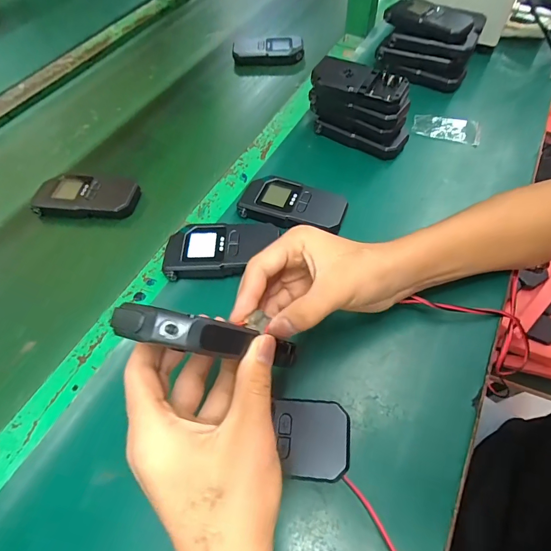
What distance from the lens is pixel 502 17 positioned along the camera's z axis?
0.529 m

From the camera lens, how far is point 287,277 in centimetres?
31.1

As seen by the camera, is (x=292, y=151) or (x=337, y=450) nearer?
(x=337, y=450)

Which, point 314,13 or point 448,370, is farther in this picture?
point 314,13

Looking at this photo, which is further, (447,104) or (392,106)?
(447,104)

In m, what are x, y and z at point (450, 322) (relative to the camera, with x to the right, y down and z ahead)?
(0.171, 0.046, 0.346)

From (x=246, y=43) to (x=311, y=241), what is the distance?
47.9 cm

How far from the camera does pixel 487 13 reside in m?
0.514

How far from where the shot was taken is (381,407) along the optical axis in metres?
0.306

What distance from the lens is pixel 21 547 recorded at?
0.276 m

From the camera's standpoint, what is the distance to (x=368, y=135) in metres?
0.447

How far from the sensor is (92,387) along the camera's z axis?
33.0 centimetres

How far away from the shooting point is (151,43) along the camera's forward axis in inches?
25.97

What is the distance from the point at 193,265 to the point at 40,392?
171mm

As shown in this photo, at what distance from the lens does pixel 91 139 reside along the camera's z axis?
0.528 meters

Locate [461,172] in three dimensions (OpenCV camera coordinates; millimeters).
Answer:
(234, -130, 443)

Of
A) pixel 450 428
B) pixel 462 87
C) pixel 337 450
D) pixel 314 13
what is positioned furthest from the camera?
pixel 314 13

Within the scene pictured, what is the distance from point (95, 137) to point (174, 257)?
0.949 ft

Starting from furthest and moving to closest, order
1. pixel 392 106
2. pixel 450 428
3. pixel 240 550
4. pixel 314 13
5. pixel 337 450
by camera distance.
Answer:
pixel 314 13 > pixel 392 106 > pixel 450 428 > pixel 337 450 > pixel 240 550

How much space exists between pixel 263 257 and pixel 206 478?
149 mm

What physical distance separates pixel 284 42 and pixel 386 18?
0.167 meters

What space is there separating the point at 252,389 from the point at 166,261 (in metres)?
0.207

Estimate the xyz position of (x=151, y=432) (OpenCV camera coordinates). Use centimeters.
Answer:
(-6.3, 8.1, 19.2)
